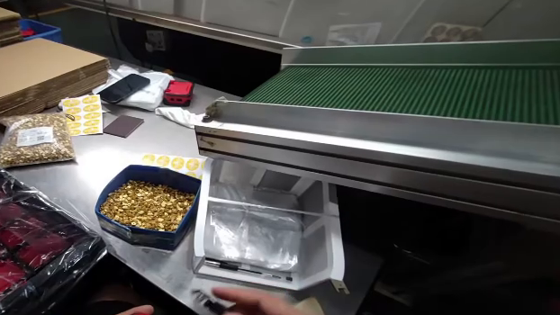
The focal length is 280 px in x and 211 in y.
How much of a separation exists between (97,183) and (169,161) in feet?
0.58

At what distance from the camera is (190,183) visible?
512mm

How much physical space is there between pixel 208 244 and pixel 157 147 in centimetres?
33.6

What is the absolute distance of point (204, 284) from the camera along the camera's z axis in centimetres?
40.1

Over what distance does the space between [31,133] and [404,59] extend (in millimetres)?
831

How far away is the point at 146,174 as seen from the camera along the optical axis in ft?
1.55

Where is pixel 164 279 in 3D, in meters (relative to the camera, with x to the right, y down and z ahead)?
(-0.167, 0.254, 0.386)

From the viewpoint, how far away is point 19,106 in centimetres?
54.5

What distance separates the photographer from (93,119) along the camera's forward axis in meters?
0.63

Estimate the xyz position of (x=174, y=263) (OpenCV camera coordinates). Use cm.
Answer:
(-16.1, 23.1, 41.9)

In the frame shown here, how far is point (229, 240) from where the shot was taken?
0.46 meters

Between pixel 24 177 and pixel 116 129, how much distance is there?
0.28 metres

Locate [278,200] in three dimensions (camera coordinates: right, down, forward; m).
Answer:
(-0.002, 0.109, 0.573)

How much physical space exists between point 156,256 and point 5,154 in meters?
0.44

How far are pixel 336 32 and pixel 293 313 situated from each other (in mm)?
706

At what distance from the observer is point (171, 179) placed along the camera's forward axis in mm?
501

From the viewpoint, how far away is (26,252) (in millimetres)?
381

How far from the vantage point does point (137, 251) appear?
0.41 metres
